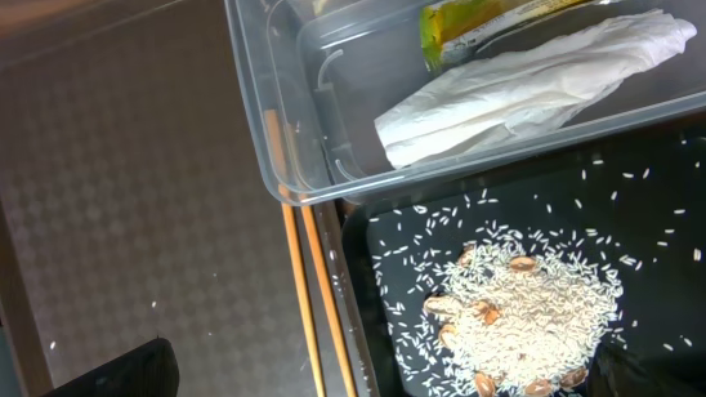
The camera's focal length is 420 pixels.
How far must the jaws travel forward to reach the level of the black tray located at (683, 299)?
0.167 m
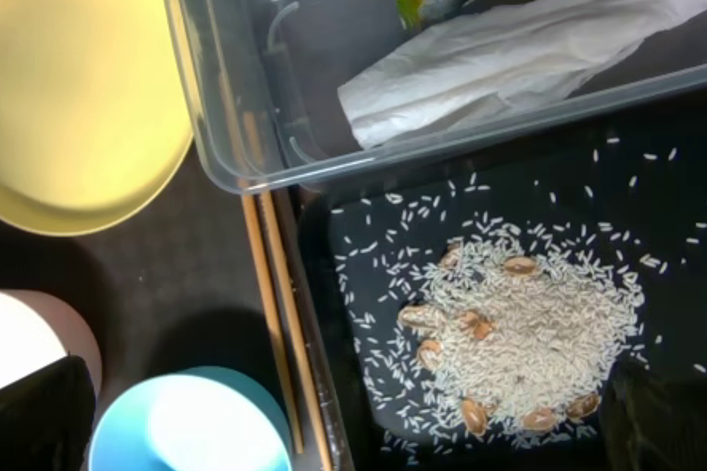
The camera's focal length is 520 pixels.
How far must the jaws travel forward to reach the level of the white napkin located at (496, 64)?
0.205 m
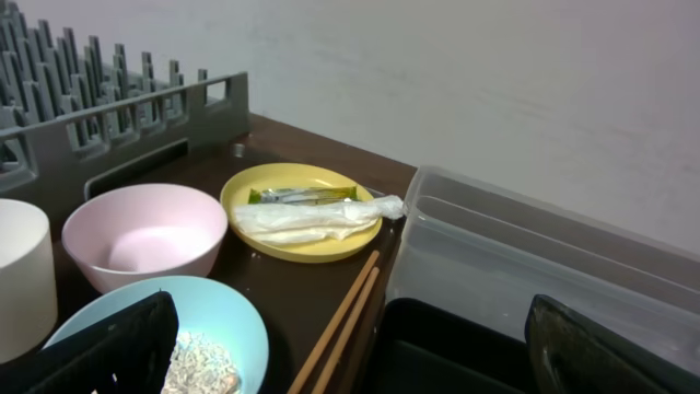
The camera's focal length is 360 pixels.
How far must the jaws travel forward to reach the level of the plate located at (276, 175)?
0.376 m
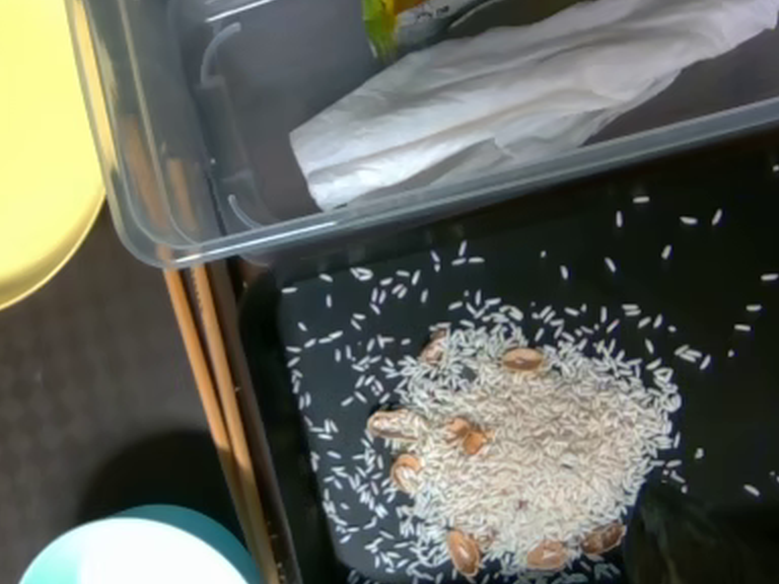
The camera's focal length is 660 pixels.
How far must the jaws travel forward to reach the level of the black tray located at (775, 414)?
0.167 m
